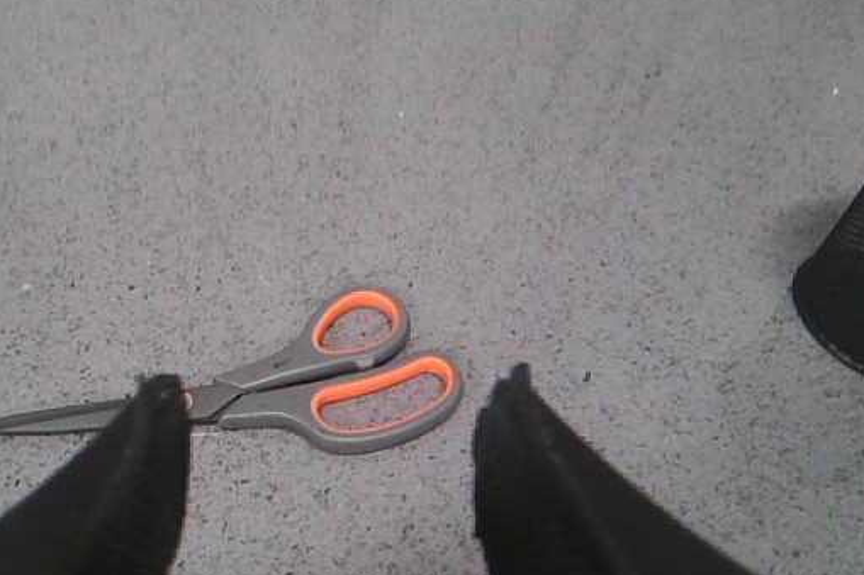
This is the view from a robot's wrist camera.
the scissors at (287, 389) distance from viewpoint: 35.5 centimetres.
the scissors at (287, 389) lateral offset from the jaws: Left by 1.9 centimetres.
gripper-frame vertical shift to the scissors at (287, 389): Down by 12.8 centimetres.
